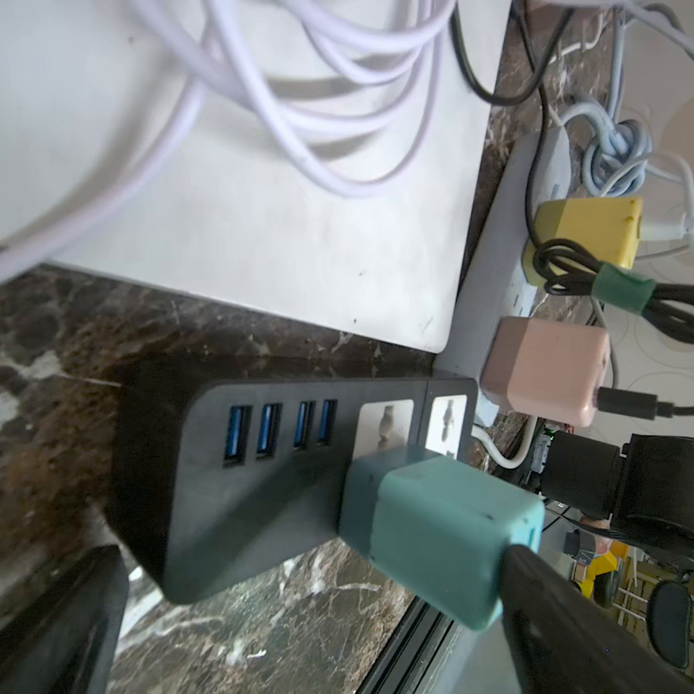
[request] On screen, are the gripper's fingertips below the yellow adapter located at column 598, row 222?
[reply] yes
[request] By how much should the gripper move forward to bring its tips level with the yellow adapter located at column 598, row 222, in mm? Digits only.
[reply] 137
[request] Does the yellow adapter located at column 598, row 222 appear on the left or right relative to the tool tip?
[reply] right
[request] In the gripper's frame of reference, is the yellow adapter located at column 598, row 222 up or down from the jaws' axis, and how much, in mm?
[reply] up by 52
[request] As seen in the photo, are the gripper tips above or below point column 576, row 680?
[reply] above
